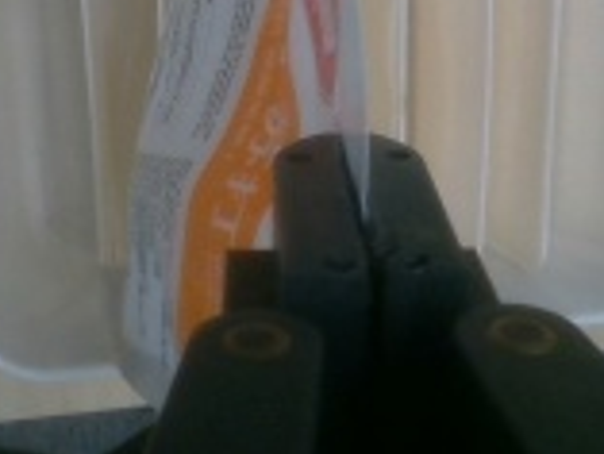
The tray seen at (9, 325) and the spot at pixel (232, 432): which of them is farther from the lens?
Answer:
The tray seen at (9, 325)
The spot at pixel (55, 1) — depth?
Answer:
30.3 cm
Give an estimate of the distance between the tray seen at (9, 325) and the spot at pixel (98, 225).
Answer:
7.6 cm
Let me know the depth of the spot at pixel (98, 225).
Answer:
33.0 cm
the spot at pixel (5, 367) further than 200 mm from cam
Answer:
Yes
